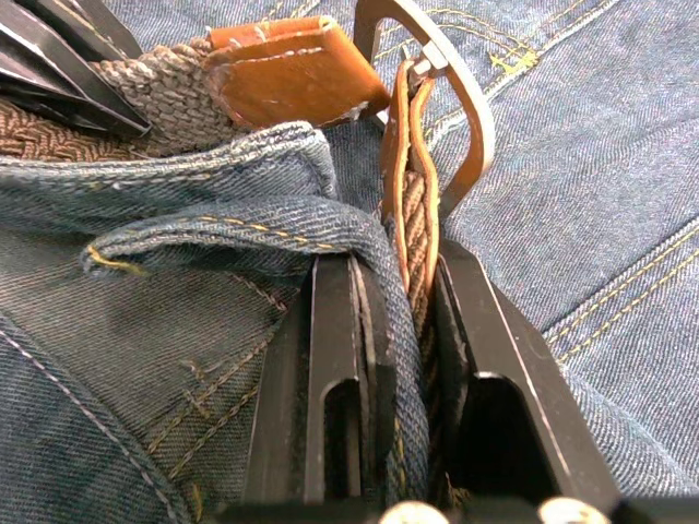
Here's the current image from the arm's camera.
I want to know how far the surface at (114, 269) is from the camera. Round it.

0.09 m or so.

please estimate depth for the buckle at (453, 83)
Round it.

0.09 m.

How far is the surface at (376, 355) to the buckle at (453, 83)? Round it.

It comes to 0.06 m.

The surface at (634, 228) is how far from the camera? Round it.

The camera is 0.11 m from the surface at (634, 228).

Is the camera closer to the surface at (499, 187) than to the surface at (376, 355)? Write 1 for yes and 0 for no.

0

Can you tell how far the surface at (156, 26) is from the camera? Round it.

It's 0.14 m away.

